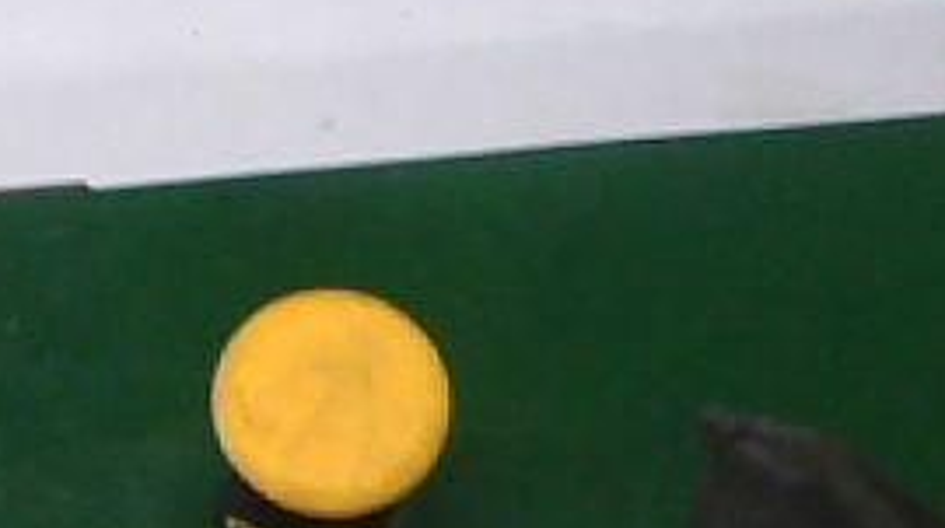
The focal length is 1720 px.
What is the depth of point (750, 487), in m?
0.10
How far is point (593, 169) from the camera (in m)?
0.39
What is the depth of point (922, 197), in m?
0.38
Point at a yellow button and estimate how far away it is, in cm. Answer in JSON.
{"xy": [334, 403], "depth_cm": 29.2}
